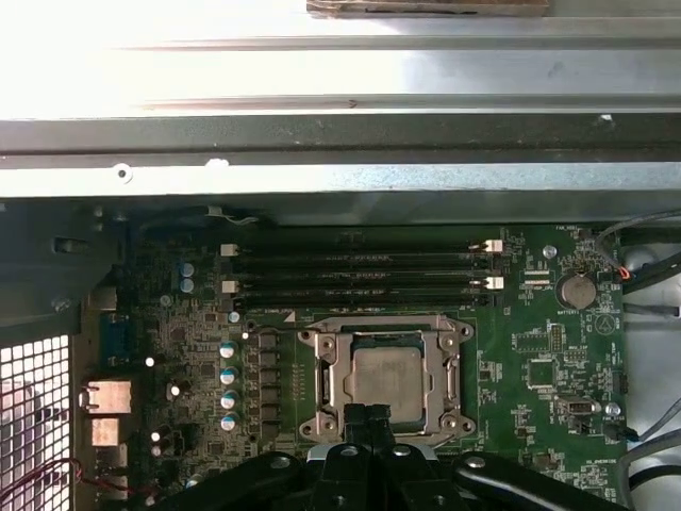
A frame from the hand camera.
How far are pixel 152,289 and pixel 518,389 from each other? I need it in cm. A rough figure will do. ~22 centimetres
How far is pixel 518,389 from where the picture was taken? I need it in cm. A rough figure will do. ~25 centimetres
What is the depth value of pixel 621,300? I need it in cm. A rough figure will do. ~25 centimetres
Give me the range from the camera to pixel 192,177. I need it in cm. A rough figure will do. ~10 centimetres
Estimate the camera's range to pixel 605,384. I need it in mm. ~249 millimetres
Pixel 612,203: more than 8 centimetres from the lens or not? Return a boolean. True
